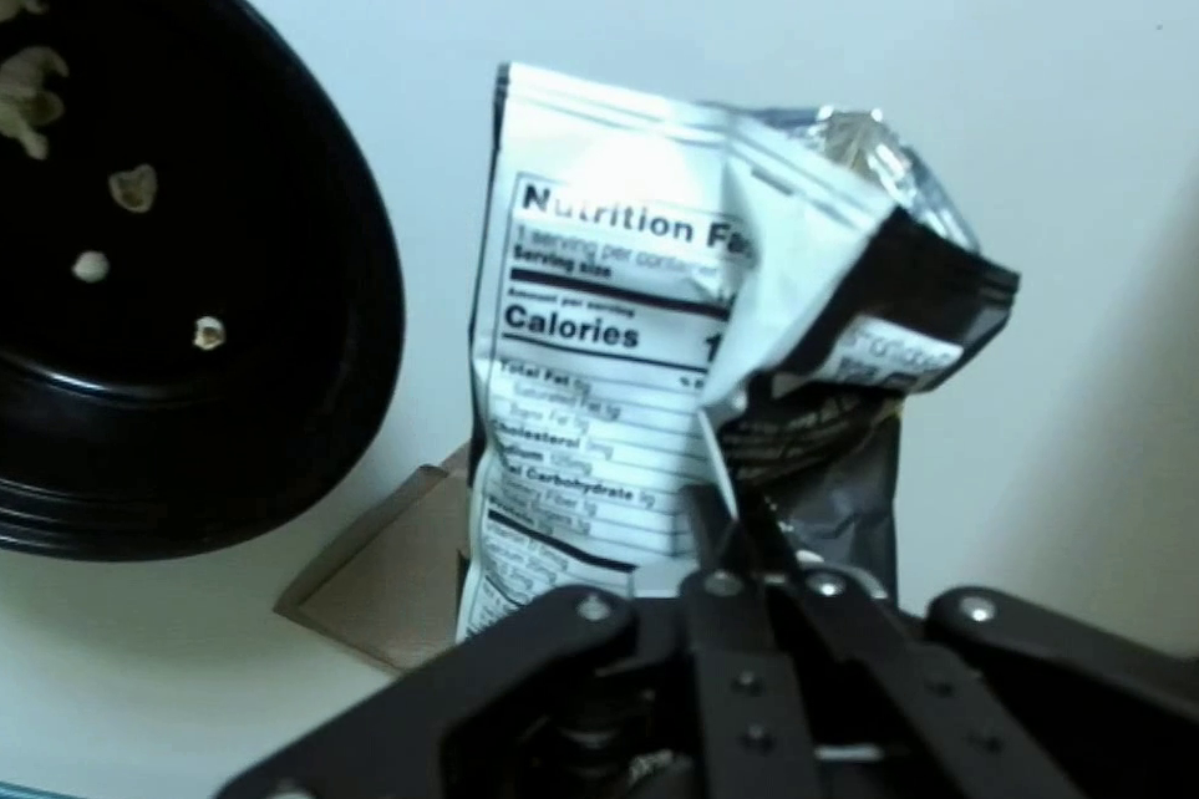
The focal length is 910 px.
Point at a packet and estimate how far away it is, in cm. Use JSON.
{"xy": [725, 300], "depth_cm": 14.8}
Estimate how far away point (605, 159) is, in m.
0.141
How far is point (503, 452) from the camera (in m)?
0.164
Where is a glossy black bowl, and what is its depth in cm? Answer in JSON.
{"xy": [11, 402], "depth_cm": 27.6}
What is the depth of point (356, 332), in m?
0.230
